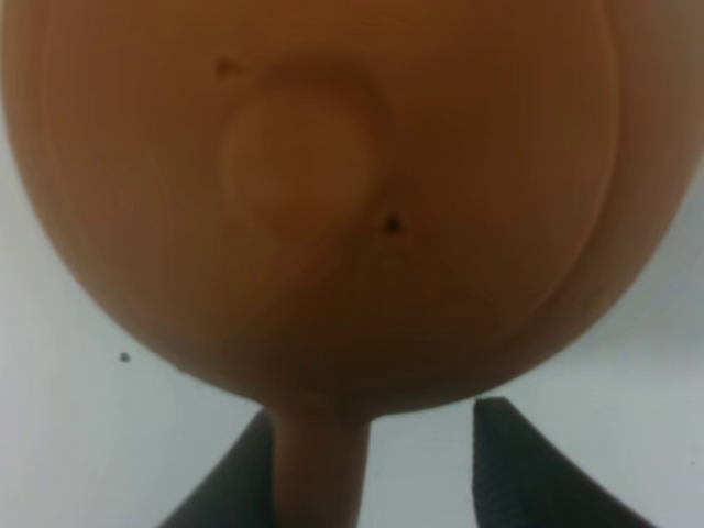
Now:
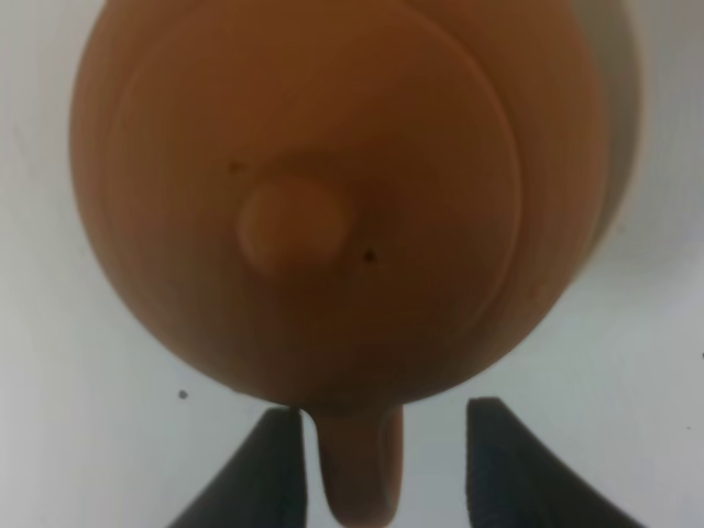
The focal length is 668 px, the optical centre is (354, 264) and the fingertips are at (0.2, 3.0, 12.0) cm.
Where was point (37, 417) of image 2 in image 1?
out of view
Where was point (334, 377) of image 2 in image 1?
[321, 374]
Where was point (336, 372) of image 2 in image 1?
[323, 367]
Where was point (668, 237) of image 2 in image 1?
out of view
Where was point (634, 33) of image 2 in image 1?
out of view
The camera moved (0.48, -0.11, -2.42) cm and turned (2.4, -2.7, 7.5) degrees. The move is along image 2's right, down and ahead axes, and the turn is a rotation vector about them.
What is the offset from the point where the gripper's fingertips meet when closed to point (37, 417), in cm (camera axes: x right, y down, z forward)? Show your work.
Match in image 1: out of view, so can't triangulate
Depth ≈ 19.9 cm
Right of the camera ≈ -9.3 cm
Down from the camera ≈ 4.5 cm
From the fingertips = (right, down, depth) - fingertips = (-9.3, 4.5, 19.9) - (0.2, 3.0, 12.0) = (-9.5, 1.5, 7.9) cm
Between the fingers? no
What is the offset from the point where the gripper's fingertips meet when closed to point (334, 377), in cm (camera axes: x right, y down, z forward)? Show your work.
Match in image 1: (321, 374)
Lens distortion: small
Corrected for the turn = (321, 374) rotated by (-2.4, 2.7, -7.5) degrees = (369, 404)
Shift in x = 369 - 334 = 35 px
Pixels from centre = 369 - 354 = 15 px
Depth = (focal length × move right - pixels from centre × move ahead) / shift = (668 × 0.48 - 15 × (-2.42)) / 35 = (320.64 - (-36.3)) / 35 = 356.94 / 35 = 10.2 cm
Right of the camera = (x - centre x) × depth / focal length = (334 - 354) × 10.2 / 668 = -0.3 cm
Down from the camera = (y - centre y) × depth / focal length = (377 - 264) × 10.2 / 668 = 1.7 cm
From the fingertips = (right, down, depth) - fingertips = (-0.3, 1.7, 10.2) - (0.2, 3.0, 12.0) = (-0.5, -1.3, -1.8) cm
Between the fingers? no
